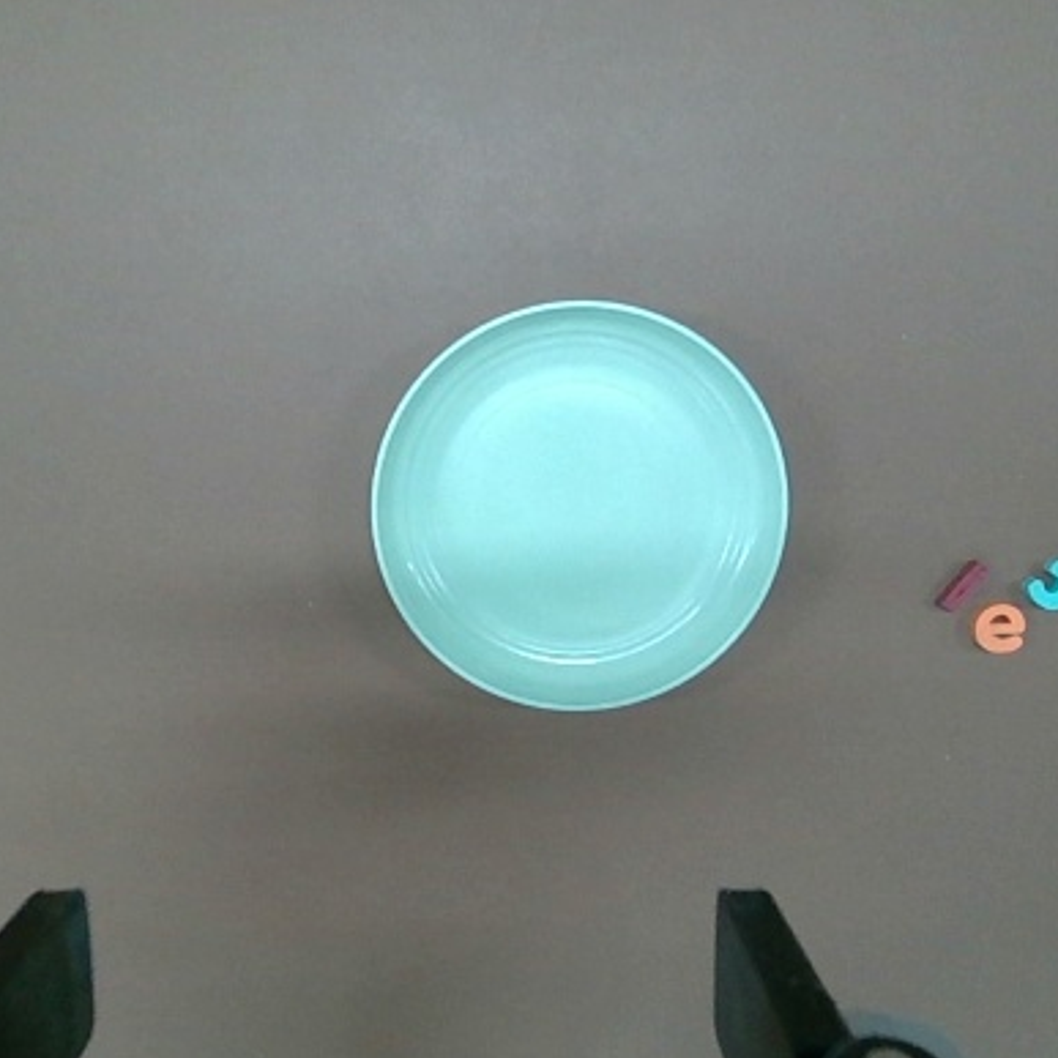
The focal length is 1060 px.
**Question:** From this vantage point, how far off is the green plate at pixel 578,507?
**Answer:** 20.5 in.

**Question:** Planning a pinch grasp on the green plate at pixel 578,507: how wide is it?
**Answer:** 7.8 in.

